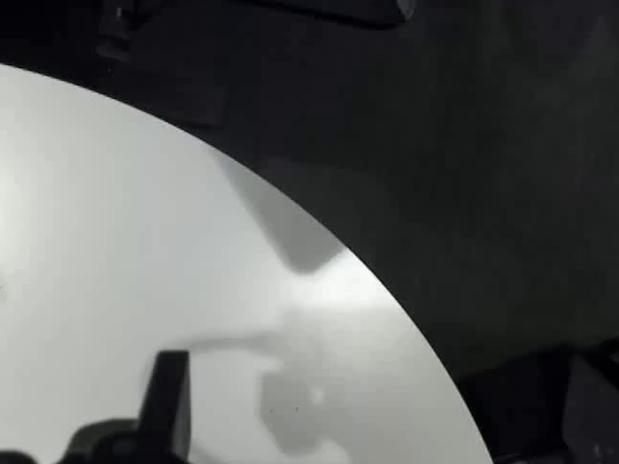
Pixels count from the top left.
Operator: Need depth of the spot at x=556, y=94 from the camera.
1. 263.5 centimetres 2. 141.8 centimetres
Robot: 2.
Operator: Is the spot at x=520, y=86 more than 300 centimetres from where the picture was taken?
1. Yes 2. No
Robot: 2.
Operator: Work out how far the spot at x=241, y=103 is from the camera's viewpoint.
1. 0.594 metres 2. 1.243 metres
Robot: 2.
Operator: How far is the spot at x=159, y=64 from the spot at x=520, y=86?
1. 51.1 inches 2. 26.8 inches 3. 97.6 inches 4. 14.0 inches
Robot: 2.
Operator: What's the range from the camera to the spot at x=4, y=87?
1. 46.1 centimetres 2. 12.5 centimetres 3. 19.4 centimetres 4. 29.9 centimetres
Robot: 1.
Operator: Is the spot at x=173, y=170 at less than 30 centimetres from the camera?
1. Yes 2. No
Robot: 2.
